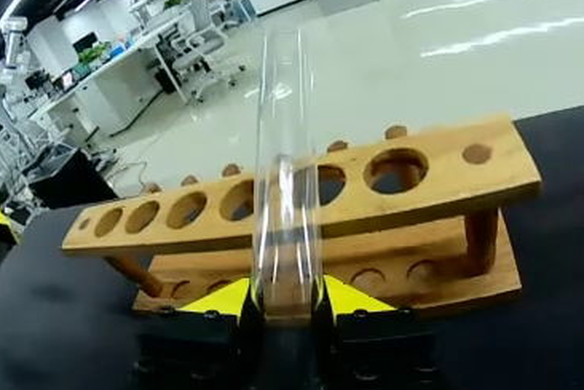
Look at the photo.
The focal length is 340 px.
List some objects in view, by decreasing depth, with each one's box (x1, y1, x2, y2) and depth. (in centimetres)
1. white desk: [32, 11, 187, 136]; 312.9 cm
2. wooden test tube rack: [62, 115, 541, 312]; 9.9 cm

